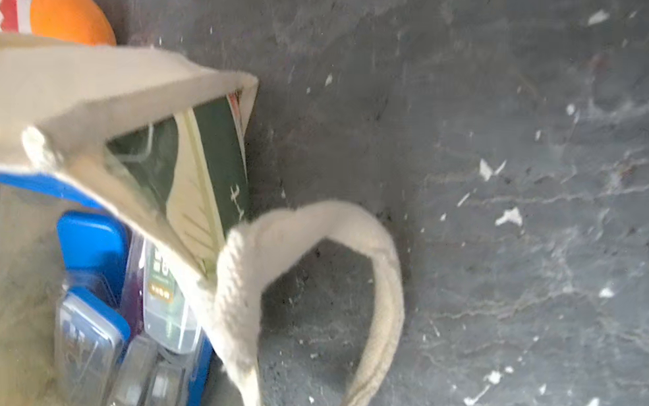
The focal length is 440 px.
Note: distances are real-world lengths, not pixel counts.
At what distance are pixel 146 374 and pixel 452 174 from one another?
208 millimetres

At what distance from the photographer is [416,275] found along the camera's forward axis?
25.9 cm

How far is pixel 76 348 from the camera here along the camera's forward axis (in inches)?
10.77

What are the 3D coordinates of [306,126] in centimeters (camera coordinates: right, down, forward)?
(-1.5, -4.9, 30.6)

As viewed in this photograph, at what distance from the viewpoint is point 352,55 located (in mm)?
290

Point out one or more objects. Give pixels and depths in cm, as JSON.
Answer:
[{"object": "loop handle", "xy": [379, 320], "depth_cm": 24.0}, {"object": "orange plush toy", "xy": [41, 5], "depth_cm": 41.1}]

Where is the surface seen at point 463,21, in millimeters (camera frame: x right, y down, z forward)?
(72, -92, 255)

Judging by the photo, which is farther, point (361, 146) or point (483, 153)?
point (361, 146)

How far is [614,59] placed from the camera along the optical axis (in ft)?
0.721

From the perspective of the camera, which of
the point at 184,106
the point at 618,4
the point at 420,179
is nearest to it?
the point at 184,106

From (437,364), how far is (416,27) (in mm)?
176

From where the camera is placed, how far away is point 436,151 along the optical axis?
0.258 metres

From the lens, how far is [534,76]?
9.29 inches

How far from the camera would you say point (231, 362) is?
109mm

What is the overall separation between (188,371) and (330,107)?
0.181 m

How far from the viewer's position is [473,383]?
9.45 inches

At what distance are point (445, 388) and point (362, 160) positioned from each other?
126 mm

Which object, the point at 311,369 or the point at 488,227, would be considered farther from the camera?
the point at 311,369
